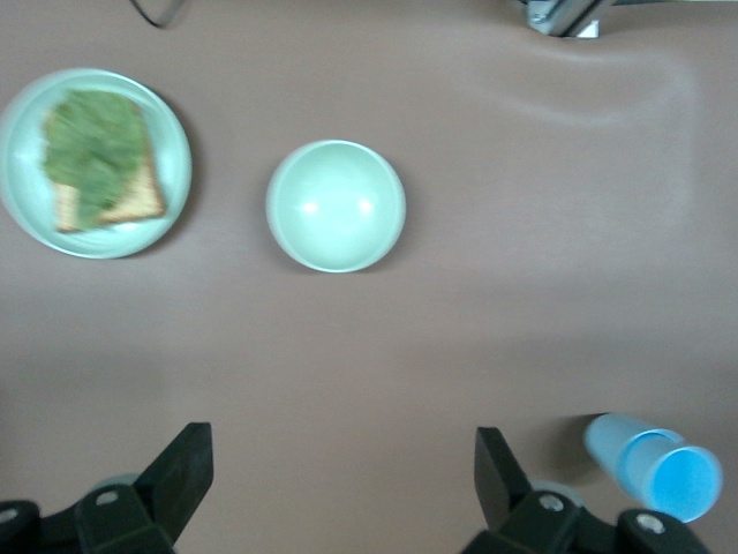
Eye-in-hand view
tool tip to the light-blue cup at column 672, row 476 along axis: 27.0 centimetres.
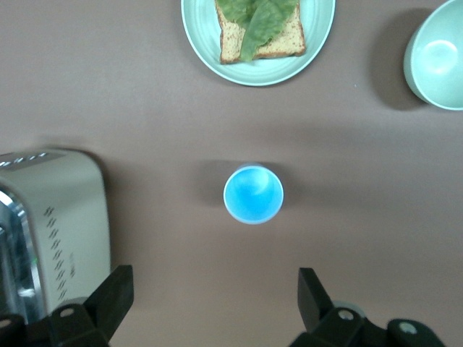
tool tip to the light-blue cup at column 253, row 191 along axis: 27.9 centimetres.
